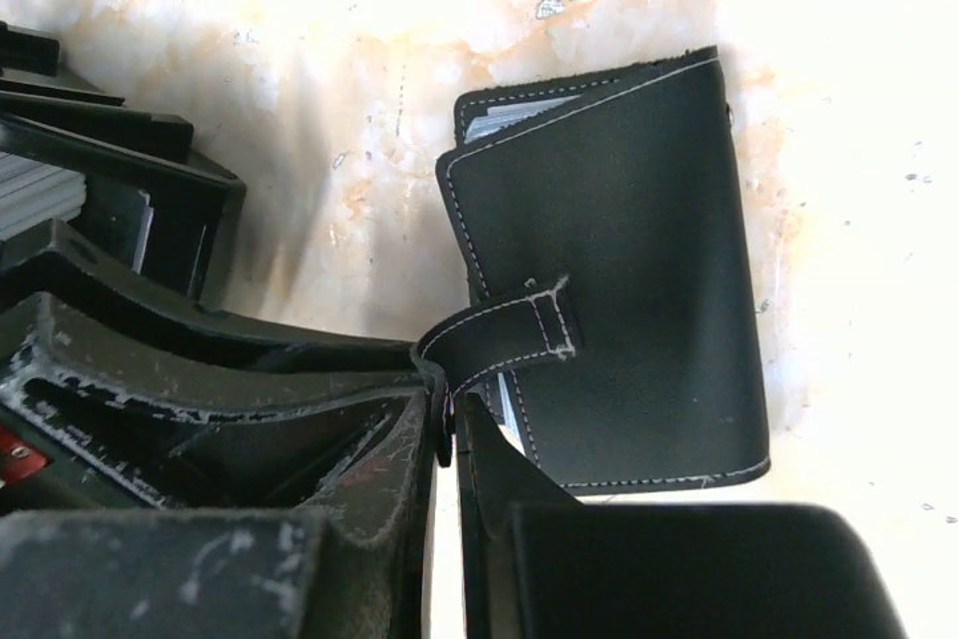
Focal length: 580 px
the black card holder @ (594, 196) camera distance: 6in
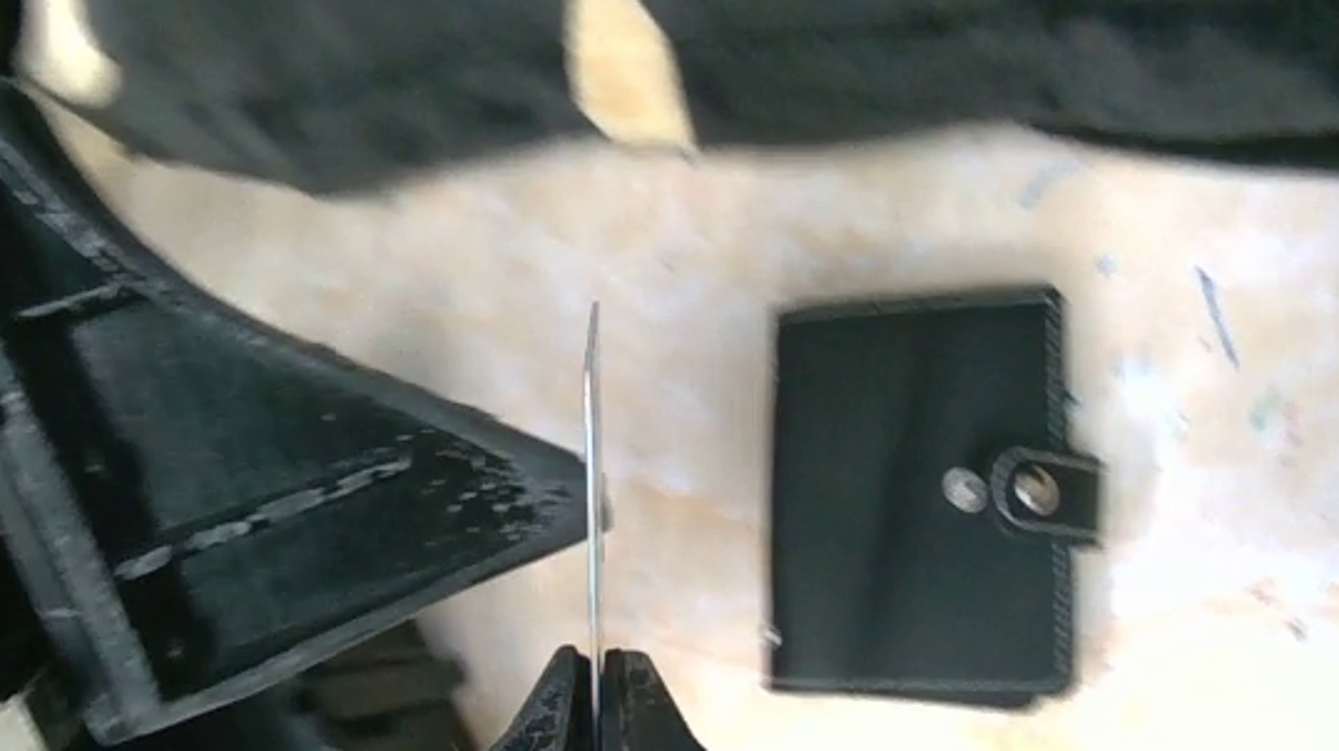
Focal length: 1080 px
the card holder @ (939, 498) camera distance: 11in
